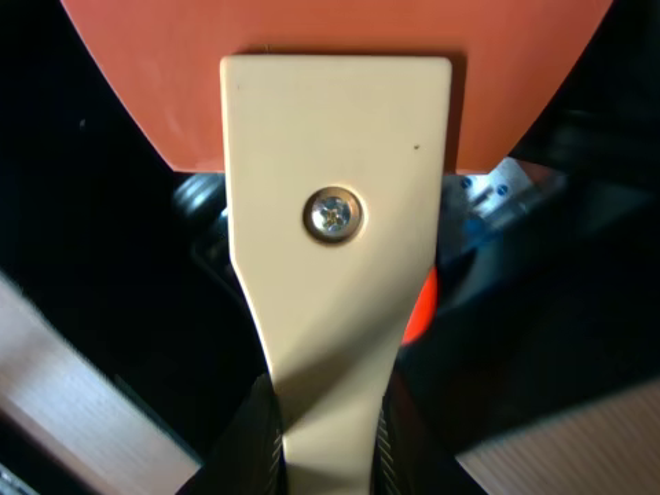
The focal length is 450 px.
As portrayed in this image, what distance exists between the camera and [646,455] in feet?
0.689

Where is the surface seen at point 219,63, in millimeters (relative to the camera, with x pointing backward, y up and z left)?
(-65, 27, 16)

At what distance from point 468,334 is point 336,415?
10.6 cm

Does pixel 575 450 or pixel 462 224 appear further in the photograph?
pixel 575 450

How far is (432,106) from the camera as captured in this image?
66mm

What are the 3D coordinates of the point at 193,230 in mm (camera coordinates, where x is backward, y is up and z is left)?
(-200, 8, 62)

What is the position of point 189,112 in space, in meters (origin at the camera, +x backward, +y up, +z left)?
(-0.069, 0.021, 0.022)

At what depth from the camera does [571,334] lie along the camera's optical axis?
14.4 cm

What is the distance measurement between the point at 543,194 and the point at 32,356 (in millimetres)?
285

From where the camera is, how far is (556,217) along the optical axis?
0.552ft

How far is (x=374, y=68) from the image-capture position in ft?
0.210

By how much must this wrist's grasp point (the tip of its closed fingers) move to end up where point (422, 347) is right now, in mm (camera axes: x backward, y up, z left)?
(-91, -7, -40)

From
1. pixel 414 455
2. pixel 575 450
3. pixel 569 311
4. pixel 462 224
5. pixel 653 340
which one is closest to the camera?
pixel 414 455

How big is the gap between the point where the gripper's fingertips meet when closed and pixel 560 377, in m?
0.081

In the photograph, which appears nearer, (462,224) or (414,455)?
(414,455)

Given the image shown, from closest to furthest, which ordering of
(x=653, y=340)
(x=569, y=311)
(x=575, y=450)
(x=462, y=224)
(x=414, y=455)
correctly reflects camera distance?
(x=414, y=455)
(x=653, y=340)
(x=569, y=311)
(x=462, y=224)
(x=575, y=450)

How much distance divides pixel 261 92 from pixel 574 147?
13.3 centimetres

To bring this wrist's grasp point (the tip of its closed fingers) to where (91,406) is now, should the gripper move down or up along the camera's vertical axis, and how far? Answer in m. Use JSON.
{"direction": "down", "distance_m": 0.062}

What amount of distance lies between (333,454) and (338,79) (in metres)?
0.069

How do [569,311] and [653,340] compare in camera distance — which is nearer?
[653,340]

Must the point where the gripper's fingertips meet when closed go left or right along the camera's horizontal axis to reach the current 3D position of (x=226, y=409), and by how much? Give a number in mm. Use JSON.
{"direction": "left", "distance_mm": 39}

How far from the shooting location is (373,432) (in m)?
0.086

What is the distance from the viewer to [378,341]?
7.9cm

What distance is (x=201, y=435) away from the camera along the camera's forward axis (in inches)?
6.18

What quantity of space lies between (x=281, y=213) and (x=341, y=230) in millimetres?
10

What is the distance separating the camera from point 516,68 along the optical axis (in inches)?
2.60
